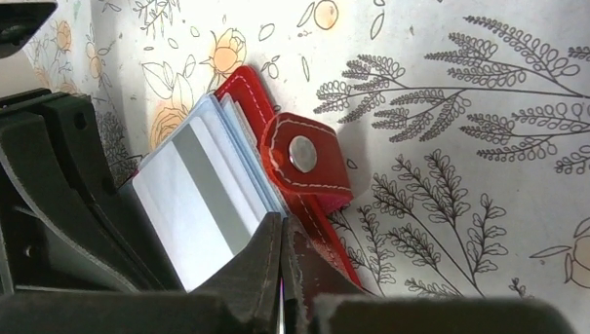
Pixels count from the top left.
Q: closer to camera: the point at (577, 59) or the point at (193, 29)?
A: The point at (577, 59)
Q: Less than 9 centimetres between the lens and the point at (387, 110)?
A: Nope
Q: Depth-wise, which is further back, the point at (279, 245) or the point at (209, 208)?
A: The point at (209, 208)
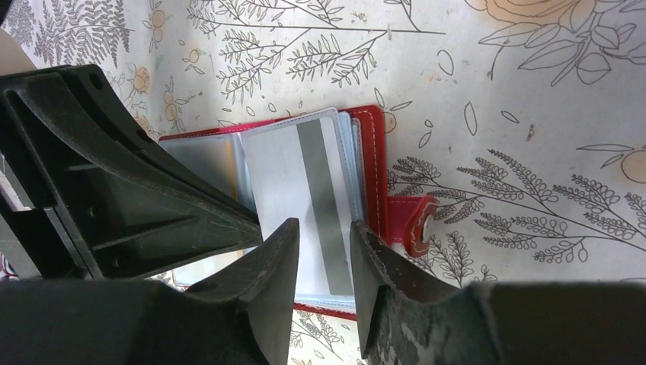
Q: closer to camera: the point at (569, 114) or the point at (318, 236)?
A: The point at (569, 114)
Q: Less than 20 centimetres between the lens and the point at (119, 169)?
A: Yep
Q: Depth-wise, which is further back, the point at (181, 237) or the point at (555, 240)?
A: The point at (181, 237)
